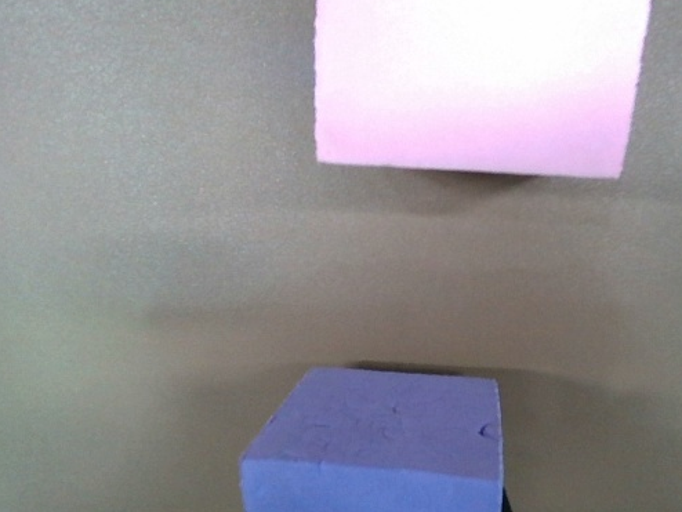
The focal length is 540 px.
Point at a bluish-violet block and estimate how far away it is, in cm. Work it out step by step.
Position in the image: (373, 474)
Opposite edges: (245, 509), (500, 509)
Span in the image = 500 - 245 = 255 px
Real span ≈ 5.8 cm
Distance = focal length × real span / span in the image = 540 × 5.8 / 255 = 12.3 cm
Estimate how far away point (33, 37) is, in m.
0.160
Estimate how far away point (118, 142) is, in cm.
17.0
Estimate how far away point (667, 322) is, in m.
0.178
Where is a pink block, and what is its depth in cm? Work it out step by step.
Position in the image: (504, 80)
Opposite edges: (316, 82), (637, 82)
Span in the image = 637 - 316 = 321 px
Real span ≈ 6.1 cm
Distance = focal length × real span / span in the image = 540 × 6.1 / 321 = 10.3 cm
